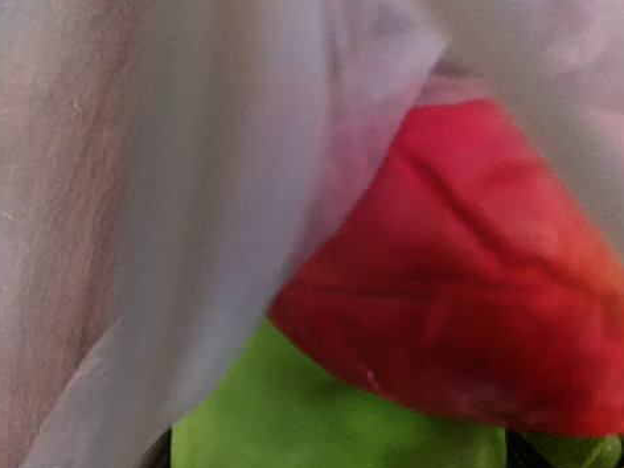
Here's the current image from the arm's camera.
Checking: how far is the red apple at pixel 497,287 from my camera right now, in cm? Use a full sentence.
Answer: The red apple at pixel 497,287 lies at roughly 7.5 centimeters from the camera.
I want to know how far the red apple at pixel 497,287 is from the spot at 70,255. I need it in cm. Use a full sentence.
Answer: The red apple at pixel 497,287 and the spot at 70,255 sit about 11.0 centimeters from each other.
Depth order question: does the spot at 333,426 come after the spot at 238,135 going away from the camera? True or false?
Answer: False.
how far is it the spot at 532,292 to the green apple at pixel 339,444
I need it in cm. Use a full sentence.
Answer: The straight-line distance between the spot at 532,292 and the green apple at pixel 339,444 is 4.4 centimeters.
